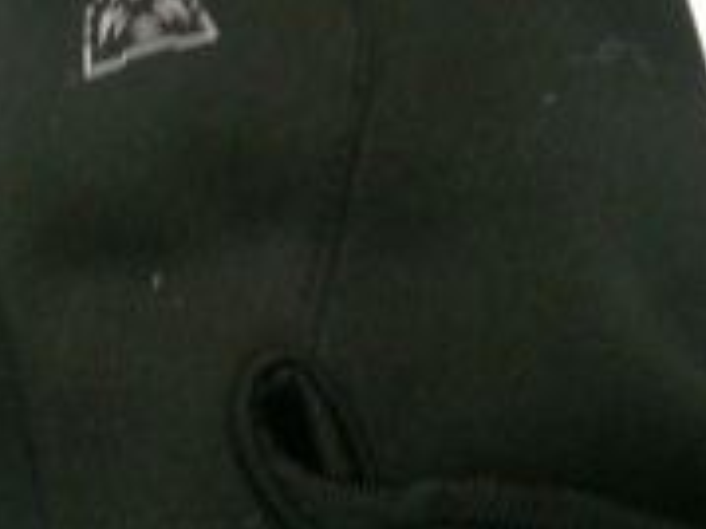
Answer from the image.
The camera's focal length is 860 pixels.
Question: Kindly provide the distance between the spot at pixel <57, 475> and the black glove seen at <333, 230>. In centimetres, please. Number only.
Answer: 3.7

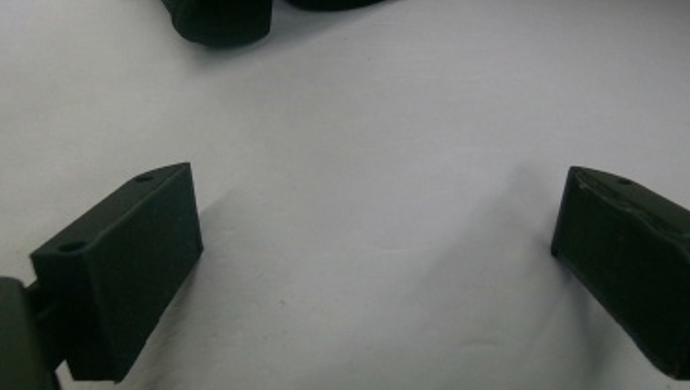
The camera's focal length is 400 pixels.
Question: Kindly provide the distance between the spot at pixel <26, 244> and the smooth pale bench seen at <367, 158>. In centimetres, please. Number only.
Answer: 8.6

